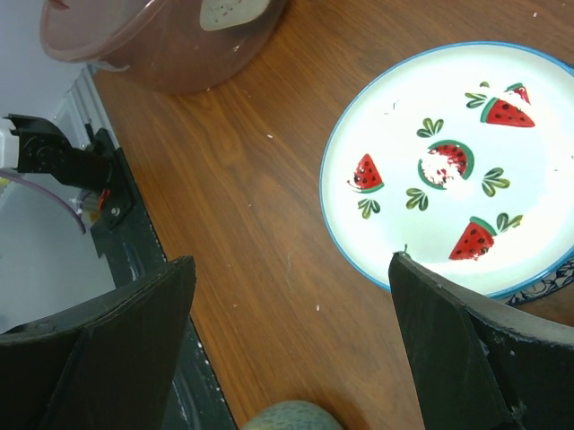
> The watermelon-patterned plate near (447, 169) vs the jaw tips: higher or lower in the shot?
higher
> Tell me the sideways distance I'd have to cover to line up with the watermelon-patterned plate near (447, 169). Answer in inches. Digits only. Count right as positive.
5
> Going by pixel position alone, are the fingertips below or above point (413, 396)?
above
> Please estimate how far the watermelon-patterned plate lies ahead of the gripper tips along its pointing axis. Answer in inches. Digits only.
5
